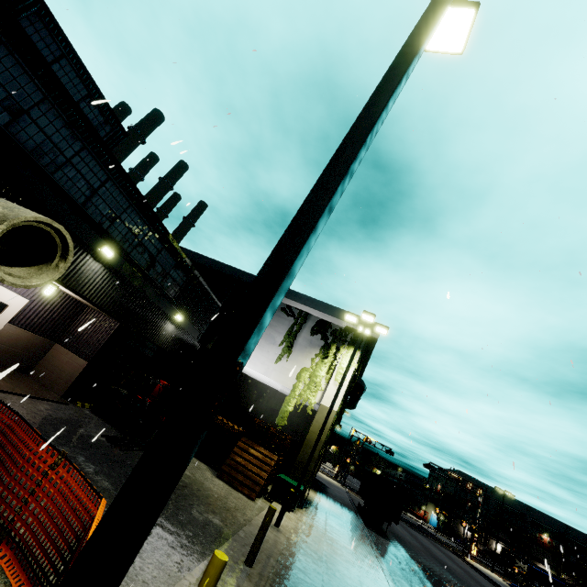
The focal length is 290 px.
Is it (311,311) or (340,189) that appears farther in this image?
(311,311)

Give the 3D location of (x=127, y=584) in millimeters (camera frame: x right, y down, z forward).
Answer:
(-2515, 4399, 4434)

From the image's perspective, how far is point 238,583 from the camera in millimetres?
5688

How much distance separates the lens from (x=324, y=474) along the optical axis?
4550cm

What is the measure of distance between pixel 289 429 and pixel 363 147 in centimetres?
2071

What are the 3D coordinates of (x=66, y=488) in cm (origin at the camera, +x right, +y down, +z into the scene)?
(-303, 260, 392)

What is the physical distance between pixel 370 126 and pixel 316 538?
45.8 feet

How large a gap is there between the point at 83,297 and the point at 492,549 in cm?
9088

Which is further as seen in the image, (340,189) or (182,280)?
(182,280)

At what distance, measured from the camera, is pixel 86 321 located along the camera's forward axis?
42.4 ft

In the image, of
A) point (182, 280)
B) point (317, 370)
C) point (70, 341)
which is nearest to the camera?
point (70, 341)

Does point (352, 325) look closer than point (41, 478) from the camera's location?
No

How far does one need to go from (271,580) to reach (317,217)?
8.22 m

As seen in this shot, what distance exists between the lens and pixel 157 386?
51.4ft

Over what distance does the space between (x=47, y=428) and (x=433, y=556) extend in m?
32.7

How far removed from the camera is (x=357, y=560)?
1134cm

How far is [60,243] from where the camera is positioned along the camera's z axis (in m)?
4.53

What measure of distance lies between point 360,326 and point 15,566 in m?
15.5

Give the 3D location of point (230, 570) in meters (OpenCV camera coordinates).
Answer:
(-1.29, 5.66, 6.01)

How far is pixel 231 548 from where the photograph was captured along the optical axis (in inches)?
273

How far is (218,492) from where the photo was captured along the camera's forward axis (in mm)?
10812

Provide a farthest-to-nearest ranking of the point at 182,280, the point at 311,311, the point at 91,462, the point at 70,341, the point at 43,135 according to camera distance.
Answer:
the point at 311,311 > the point at 182,280 > the point at 70,341 > the point at 43,135 > the point at 91,462

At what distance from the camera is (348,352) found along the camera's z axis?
58.1 ft
